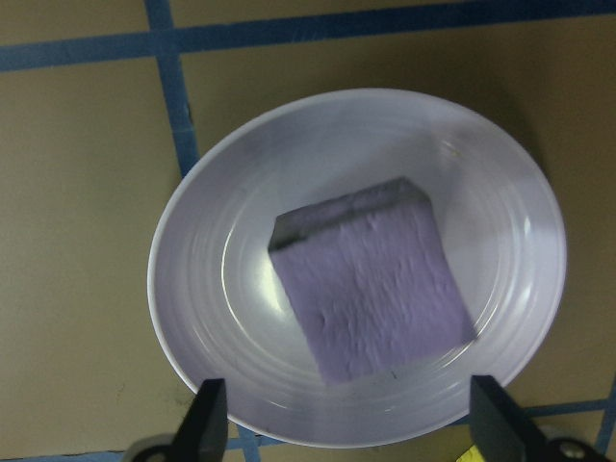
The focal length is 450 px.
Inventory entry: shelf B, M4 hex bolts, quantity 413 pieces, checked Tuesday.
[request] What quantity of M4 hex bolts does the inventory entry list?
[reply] The entry lists 413 pieces.
[request] The lavender plate at (211,318) and the purple block at (373,278): which one is nearer to the camera?
[reply] The purple block.
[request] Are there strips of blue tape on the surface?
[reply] Yes, there are.
[request] What's the distance from my viewpoint to the surface at (60,408)? No need to be exact.
[reply] 11 inches.
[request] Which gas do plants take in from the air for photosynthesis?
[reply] Carbon dioxide.
[request] I need to know which is nearer the camera, the surface at (6,344) or the surface at (74,29).
[reply] The surface at (74,29).
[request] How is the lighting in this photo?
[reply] The lighting is fairly dim, with a few soft reflections.
[request] From the camera, how far is the surface at (205,393)? No need to be exact.
[reply] 5 inches.
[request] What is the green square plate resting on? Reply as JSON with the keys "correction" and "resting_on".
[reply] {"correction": "The plate is round and pale, not green and square.", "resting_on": "a tan surface"}
